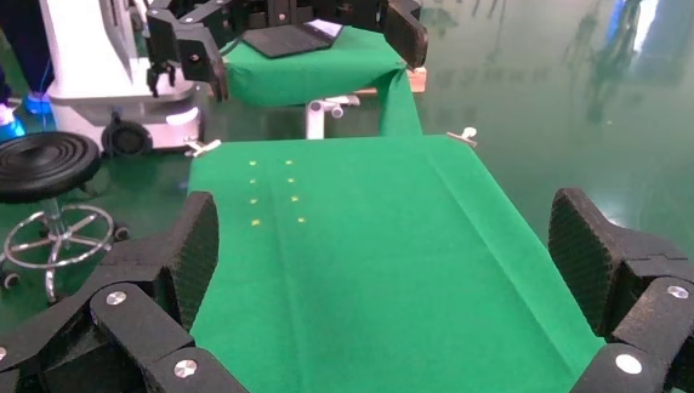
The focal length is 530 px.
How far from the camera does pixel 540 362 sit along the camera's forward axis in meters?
0.64

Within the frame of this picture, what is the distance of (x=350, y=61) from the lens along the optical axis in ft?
4.95

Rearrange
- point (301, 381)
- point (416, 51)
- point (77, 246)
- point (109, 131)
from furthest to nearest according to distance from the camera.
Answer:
point (109, 131) → point (77, 246) → point (301, 381) → point (416, 51)

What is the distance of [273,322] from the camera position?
0.69 meters

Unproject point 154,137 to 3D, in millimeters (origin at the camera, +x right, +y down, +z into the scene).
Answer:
(-758, -233, 2079)

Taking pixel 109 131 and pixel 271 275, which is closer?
pixel 271 275

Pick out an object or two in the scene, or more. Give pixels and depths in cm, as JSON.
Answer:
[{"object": "round stool", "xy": [34, 169], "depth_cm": 128.8}]

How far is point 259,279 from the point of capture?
76.0 cm

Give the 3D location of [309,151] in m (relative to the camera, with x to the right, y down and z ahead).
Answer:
(-0.074, -0.091, 1.050)

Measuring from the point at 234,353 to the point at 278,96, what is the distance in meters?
0.99

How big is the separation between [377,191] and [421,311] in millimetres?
285

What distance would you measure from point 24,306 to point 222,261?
36.94 inches

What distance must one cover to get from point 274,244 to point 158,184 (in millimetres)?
1224

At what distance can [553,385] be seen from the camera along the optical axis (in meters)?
0.61

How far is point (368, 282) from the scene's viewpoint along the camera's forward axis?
754 mm

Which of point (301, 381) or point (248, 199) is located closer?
point (301, 381)

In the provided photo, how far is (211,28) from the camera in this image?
10.59 inches

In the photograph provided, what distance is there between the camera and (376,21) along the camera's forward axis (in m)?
0.30
